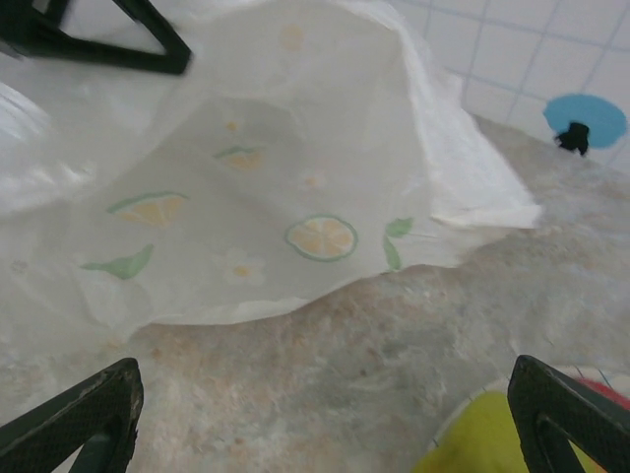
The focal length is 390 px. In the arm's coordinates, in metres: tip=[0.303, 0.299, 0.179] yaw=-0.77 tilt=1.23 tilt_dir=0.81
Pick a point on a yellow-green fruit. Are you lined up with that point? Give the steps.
Yellow-green fruit: pixel (483, 448)
Spot straight below the gripper: below the image
Offset right in the image ≈ 0.072 m
Offset up in the image ≈ 0.014 m
Image right, in the arm's axes = (cos(yaw), sin(yaw)) = (cos(-0.77), sin(-0.77)) = (0.718, -0.696)
Image up, in the arm's axes = (-sin(yaw), cos(yaw)) = (0.696, 0.718)
Move = offset right × image right + offset up × image up = 0.072 × (0.718, -0.696) + 0.014 × (0.696, 0.718) = (0.061, -0.040) m
New position = tip + move = (0.303, 0.299) + (0.061, -0.040) = (0.364, 0.259) m
Length of the move = √(0.061² + (-0.040)²) = 0.073 m
Lined up (within 0.02 m)? 0.073 ≥ 0.02, so no
